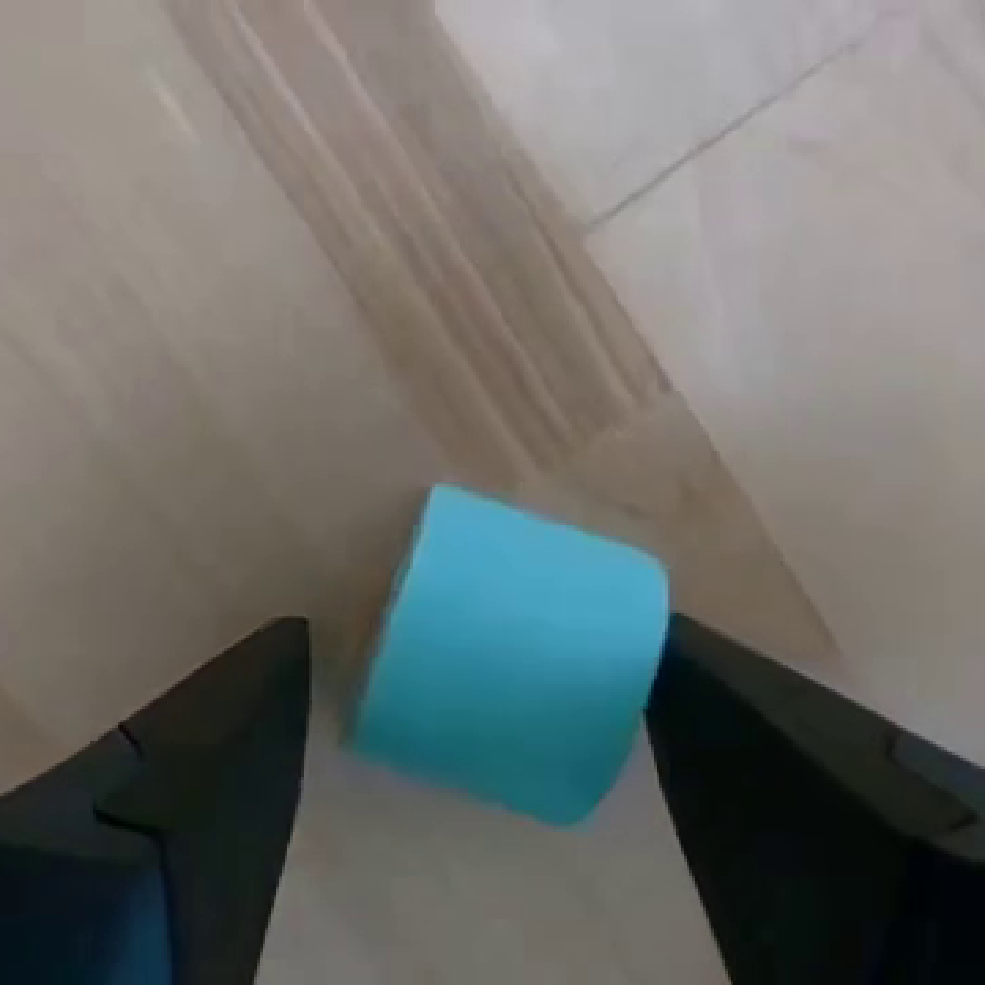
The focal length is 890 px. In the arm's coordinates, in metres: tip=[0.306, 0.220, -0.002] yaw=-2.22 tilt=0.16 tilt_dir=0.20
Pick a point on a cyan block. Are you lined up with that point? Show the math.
Cyan block: at (507, 658)
Spot straight below the gripper: (479, 650)
Error right in the image ≈ 0.002 m
Error up in the image ≈ 0.007 m
Image right, in the arm's axes = (cos(yaw), sin(yaw)) = (cos(-2.22), sin(-2.22)) = (-0.605, -0.797)
Image up, in the arm's axes = (-sin(yaw), cos(yaw)) = (0.797, -0.605)
Move = error right × image right + error up × image up = 0.002 × (-0.605, -0.797) + 0.007 × (0.797, -0.605) = (0.004, -0.006) m
Goal = tip + move = (0.306, 0.220) + (0.004, -0.006) = (0.310, 0.214) m
Length of the move = √(0.004² + (-0.006)²) = 0.007 m
Lined up (within 0.02 m)? 0.007 < 0.02, so yes
